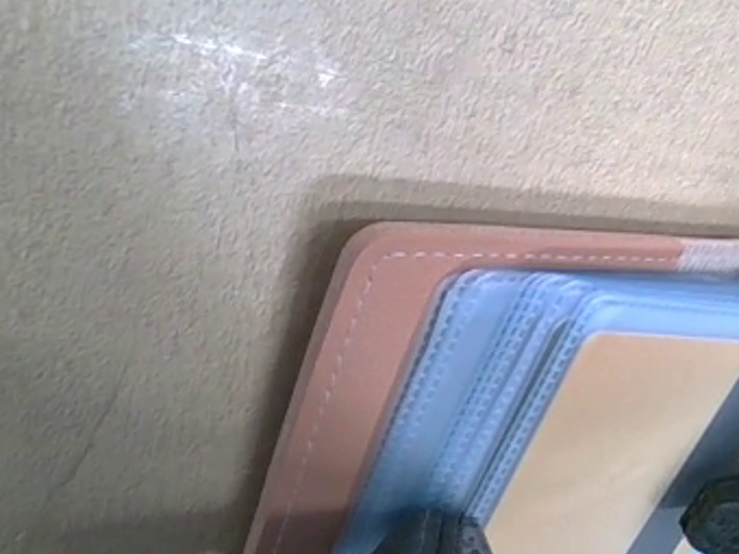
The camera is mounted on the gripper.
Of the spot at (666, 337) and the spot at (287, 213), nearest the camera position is the spot at (287, 213).
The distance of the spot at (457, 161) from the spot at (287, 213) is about 2.4 centimetres.
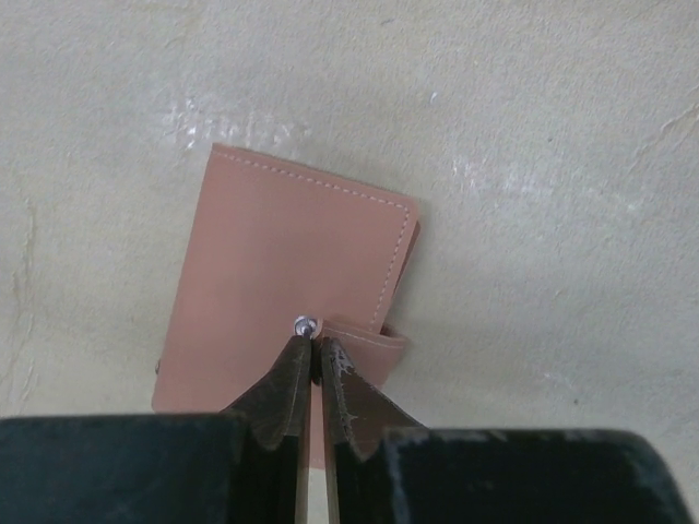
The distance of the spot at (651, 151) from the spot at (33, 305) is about 24.2 centimetres.
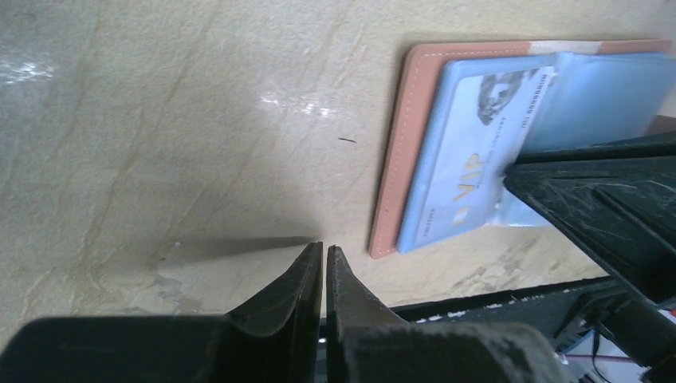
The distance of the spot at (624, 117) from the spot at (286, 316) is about 19.5 centimetres.
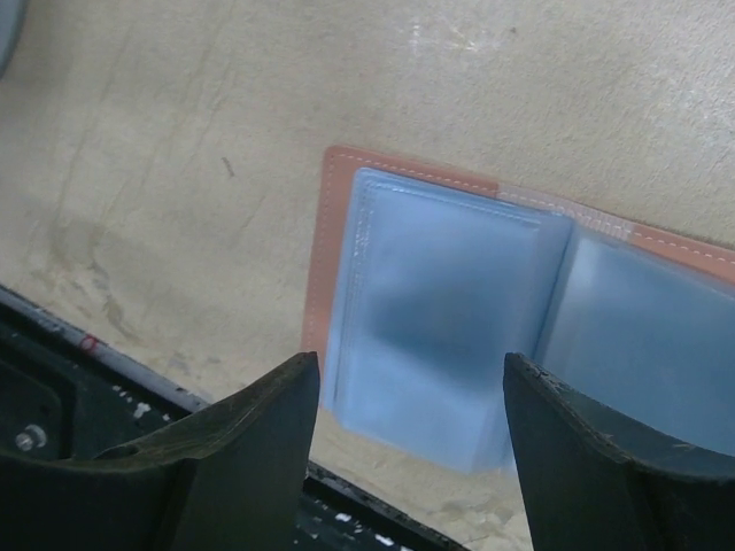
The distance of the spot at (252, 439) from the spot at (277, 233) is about 11.3 centimetres.
